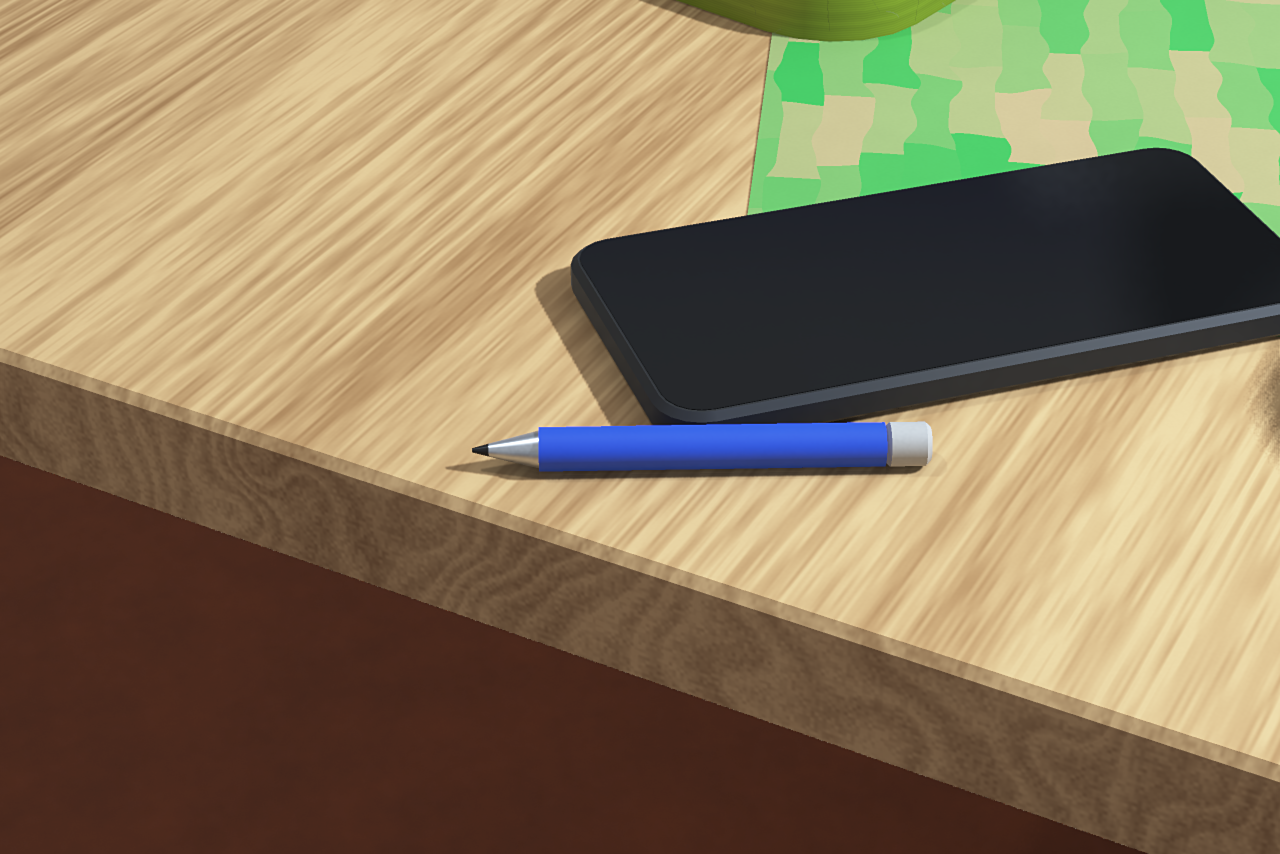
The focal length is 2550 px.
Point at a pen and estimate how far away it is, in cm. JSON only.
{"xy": [717, 446], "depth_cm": 49.4}
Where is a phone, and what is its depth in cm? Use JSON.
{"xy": [931, 291], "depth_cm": 53.8}
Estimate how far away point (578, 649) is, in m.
0.49
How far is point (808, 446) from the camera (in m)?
0.49
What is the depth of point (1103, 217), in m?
0.56
